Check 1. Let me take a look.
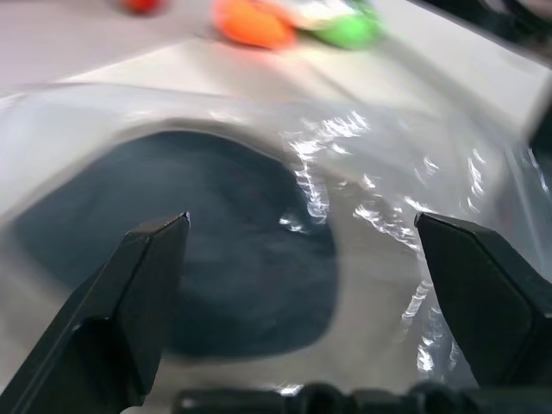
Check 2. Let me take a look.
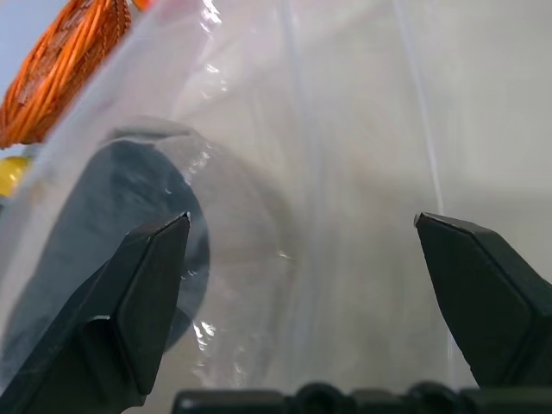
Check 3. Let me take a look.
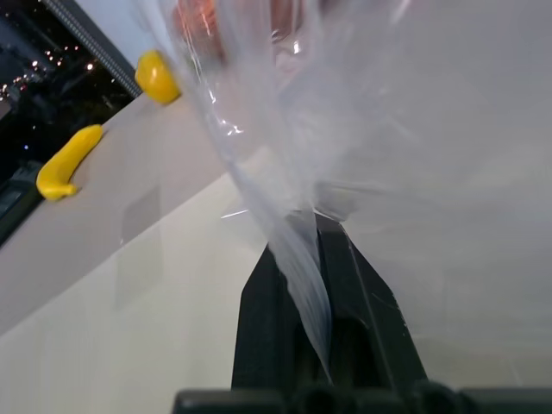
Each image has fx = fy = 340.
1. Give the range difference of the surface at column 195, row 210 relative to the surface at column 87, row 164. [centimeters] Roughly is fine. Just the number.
-24
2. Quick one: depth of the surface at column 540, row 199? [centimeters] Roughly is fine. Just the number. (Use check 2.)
11
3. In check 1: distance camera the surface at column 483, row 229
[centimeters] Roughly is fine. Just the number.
8
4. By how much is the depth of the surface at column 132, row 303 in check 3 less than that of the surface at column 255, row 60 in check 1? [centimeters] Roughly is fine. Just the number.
18
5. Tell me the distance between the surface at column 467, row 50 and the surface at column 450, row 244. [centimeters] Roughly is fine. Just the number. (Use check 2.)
11
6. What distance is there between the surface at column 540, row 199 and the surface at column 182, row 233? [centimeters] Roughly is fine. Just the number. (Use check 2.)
12
